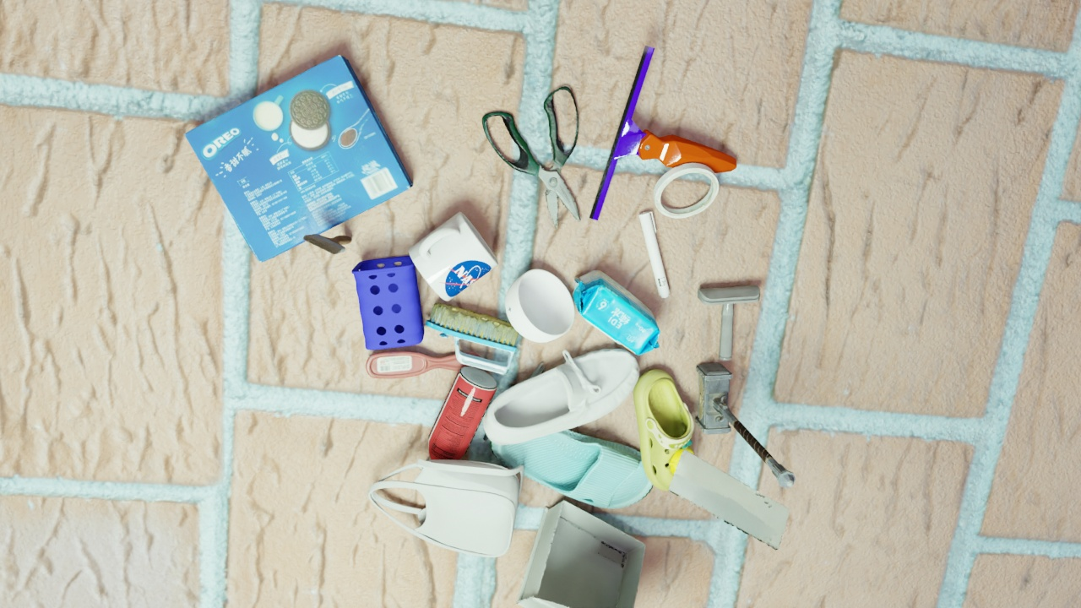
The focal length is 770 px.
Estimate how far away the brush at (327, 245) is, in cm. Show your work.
Opposite edges: (303, 239), (351, 241)
True size across the view ≈ 6.5 cm
Size in pixels = sqrt((351 - 303)^2 + (241 - 239)^2) = 48 px
Depth = focal length * true size / size in pixels = 770 * 6.5 / 48 = 104.3 cm
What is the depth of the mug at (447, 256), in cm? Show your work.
Opposite edges: (423, 279), (481, 236)
True size across the view ≈ 9.9 cm
Size in pixels = sqrt((481 - 423)^2 + (279 - 236)^2) = 72 px
Depth = focal length * true size / size in pixels = 770 * 9.9 / 72 = 105.9 cm
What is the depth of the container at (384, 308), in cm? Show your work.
Opposite edges: (380, 258), (394, 348)
True size across the view ≈ 12.9 cm
Size in pixels = sqrt((394 - 380)^2 + (348 - 258)^2) = 91 px
Depth = focal length * true size / size in pixels = 770 * 12.9 / 91 = 109.2 cm
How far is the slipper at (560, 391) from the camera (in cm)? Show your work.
Opposite edges: (481, 423), (639, 366)
True size across the view ≈ 24.4 cm
Size in pixels = sqrt((639 - 481)^2 + (423 - 366)^2) = 168 px
Depth = focal length * true size / size in pixels = 770 * 24.4 / 168 = 111.8 cm
